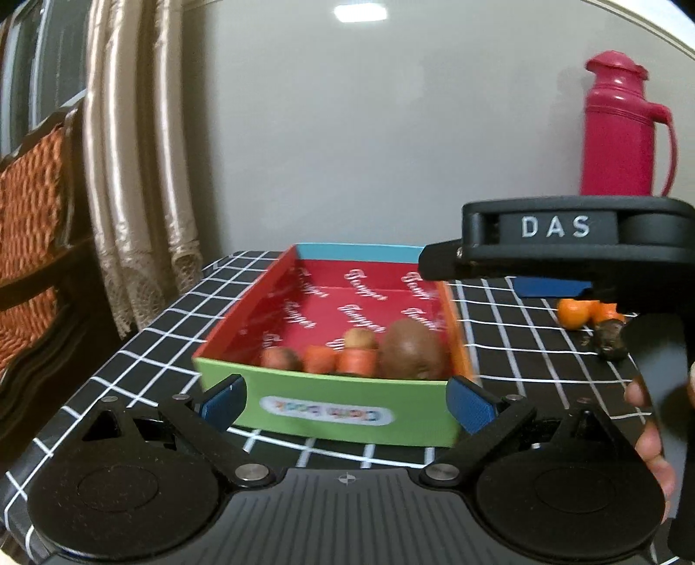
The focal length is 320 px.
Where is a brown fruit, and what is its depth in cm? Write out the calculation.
Pixel: (411, 352)
Edge pixels: (379, 349), (444, 349)
Size in pixels = 444 - 379 = 65 px
Real size ≈ 4.7 cm
Distance = focal length × real size / size in pixels = 320 × 4.7 / 65 = 23.1 cm
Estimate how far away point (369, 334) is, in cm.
26.8
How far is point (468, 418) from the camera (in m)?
0.110
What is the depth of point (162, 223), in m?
0.529
